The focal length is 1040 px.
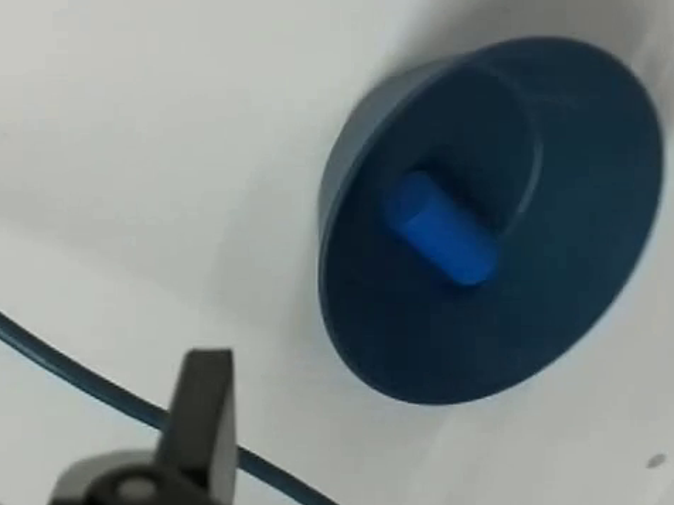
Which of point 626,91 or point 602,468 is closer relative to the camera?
point 626,91

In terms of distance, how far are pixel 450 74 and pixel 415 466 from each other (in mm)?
263

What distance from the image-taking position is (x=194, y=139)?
17.82 inches

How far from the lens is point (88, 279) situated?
470 millimetres

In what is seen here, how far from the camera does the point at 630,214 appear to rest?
51.0cm

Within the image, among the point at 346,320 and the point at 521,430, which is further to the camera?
the point at 521,430

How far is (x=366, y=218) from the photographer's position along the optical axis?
499 mm

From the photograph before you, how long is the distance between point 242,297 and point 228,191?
0.063m

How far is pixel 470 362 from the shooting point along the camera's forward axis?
20.79 inches

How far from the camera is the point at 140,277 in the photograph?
1.579ft

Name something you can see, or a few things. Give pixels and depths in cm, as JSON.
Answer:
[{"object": "small bright-blue cylinder", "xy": [442, 227], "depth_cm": 49.5}]

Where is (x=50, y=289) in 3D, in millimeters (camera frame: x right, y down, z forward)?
(-129, 17, 466)

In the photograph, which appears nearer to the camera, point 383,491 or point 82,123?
point 82,123

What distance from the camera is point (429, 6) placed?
0.461 m

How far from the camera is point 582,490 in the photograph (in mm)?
717

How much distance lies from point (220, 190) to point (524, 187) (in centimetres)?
16.1

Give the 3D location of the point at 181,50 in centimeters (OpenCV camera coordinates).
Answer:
(-6.4, -8.4, 42.8)

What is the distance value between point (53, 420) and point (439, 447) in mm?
240
